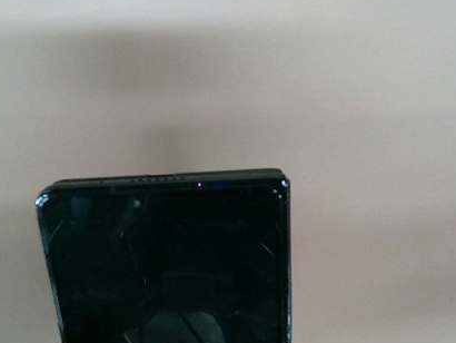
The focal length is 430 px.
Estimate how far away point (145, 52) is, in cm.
23.4
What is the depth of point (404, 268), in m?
0.333
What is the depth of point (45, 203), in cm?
12.3
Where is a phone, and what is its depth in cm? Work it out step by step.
Pixel: (168, 265)
Edge pixels: (60, 322), (290, 317)
Apparent size = √((290 - 60)² + (322 - 317)²) = 230 px
Actual size ≈ 7.1 cm
Depth = focal length · actual size / apparent size = 430 · 7.1 / 230 = 13.3 cm
